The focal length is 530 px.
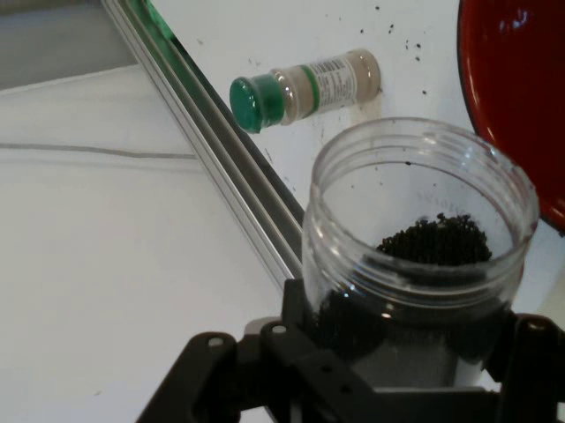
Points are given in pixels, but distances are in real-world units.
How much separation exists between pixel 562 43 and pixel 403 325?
172 mm

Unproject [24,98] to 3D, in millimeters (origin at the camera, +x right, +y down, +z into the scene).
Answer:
(-437, -193, 913)

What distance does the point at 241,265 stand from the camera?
2.452 feet

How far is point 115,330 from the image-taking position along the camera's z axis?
26.27 inches

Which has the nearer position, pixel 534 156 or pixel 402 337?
pixel 402 337

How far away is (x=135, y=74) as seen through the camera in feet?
3.283

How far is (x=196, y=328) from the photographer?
679 mm

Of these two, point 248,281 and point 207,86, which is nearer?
point 248,281

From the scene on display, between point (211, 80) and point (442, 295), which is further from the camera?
point (211, 80)

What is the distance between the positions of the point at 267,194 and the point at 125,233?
0.213 m

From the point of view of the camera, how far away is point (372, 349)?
0.143m

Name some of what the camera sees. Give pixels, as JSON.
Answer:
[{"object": "tilted clear jar", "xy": [419, 256]}]

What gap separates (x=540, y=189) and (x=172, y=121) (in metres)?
0.773

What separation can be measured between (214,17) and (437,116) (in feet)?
1.143

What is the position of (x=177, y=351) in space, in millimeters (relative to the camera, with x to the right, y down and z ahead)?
(-129, 172, 658)

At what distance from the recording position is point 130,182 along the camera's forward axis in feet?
2.712

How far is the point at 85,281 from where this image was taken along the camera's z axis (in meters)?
0.707

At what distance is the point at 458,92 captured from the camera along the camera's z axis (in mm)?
326
